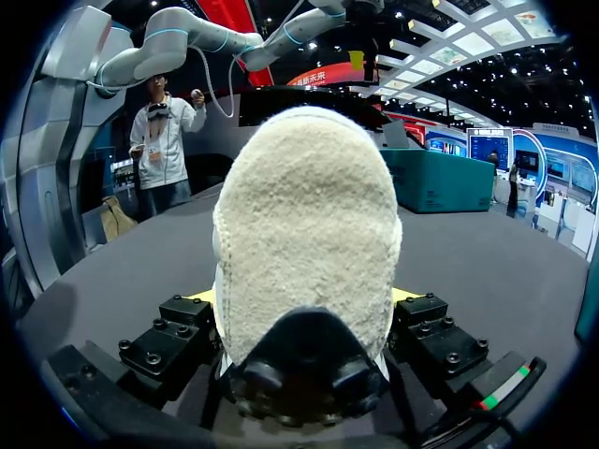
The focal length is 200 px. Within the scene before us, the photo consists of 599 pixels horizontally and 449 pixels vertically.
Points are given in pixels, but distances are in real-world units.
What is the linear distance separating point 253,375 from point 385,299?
48 millimetres

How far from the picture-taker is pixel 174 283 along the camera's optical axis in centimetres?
16.1

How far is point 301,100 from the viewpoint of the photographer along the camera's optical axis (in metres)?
2.374

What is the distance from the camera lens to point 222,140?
2.398 metres

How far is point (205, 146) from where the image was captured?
7.875ft

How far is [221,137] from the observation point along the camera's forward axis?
239.0cm

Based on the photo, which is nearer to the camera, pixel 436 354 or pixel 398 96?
pixel 436 354

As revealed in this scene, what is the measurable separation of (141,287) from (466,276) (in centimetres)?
34.9

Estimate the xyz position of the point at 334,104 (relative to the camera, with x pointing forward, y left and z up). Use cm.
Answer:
(238.8, -42.3, 151.8)

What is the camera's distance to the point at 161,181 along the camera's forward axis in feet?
4.045

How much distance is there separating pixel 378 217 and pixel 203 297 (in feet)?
0.299

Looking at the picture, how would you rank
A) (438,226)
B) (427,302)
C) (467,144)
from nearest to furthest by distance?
(427,302) < (438,226) < (467,144)

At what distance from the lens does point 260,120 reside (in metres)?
2.432

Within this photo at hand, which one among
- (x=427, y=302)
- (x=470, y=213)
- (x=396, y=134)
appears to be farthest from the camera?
(x=396, y=134)

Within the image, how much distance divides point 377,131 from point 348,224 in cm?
290.2

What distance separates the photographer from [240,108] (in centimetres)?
236.0

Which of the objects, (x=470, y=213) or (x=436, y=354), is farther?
(x=470, y=213)

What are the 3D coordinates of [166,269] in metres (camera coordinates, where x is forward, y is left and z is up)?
(0.184, 0.159, -0.063)

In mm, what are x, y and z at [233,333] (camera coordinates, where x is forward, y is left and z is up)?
(56, 24, -40)

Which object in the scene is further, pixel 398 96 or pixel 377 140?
pixel 398 96

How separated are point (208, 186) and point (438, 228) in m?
2.750

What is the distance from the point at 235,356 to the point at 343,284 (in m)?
0.048
